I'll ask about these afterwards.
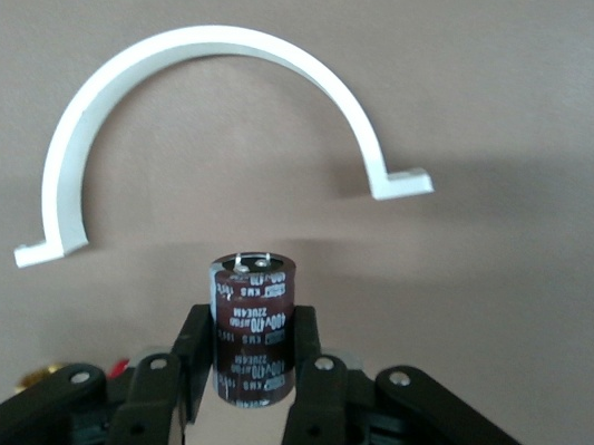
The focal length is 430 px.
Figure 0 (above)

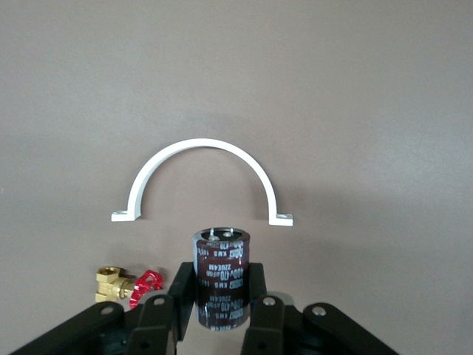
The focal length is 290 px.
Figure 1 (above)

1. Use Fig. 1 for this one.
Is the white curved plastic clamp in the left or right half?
left
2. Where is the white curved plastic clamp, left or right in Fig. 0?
left
